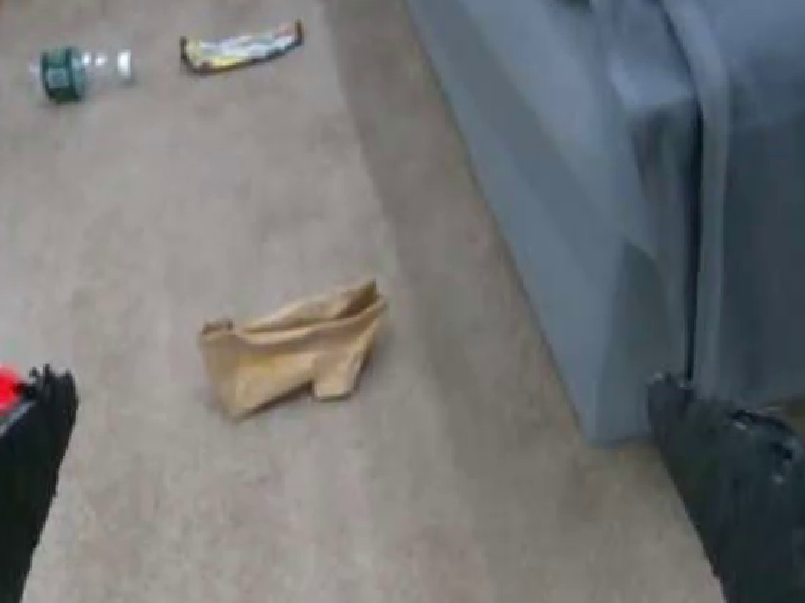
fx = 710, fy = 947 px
In camera coordinates, the bottle has a depth of 114.1cm.
The true length of the bottle, not its pixel size, is 15.7cm.
